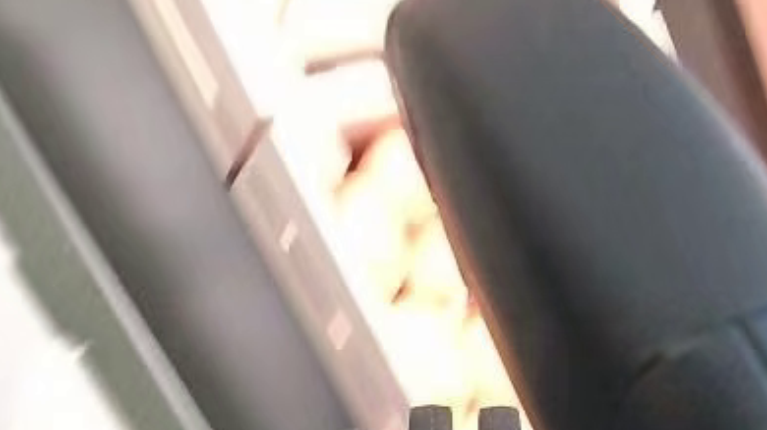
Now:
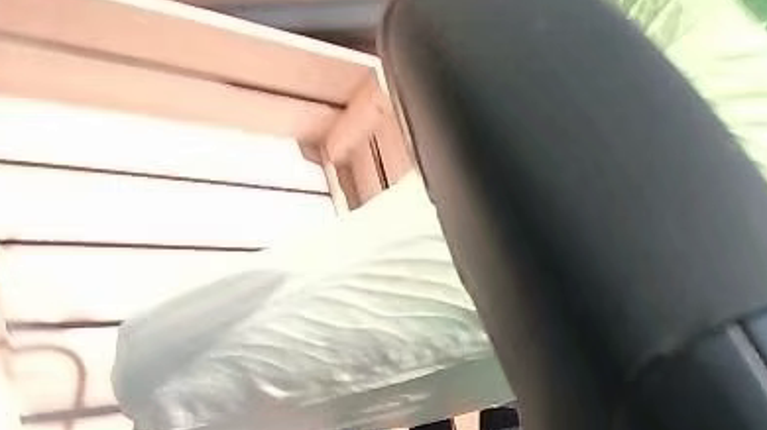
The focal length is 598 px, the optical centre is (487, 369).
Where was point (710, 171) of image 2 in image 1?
on the gripper
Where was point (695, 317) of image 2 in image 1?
on the gripper
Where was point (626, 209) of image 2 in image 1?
on the gripper
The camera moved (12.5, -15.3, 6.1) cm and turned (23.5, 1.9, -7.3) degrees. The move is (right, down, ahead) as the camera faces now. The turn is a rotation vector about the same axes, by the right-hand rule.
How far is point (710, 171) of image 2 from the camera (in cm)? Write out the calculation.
In image 1: it moves with the camera, so can't triangulate
Depth by eye ≈ 6.1 cm
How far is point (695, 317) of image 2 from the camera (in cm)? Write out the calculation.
In image 1: it moves with the camera, so can't triangulate
Depth by eye ≈ 5.5 cm
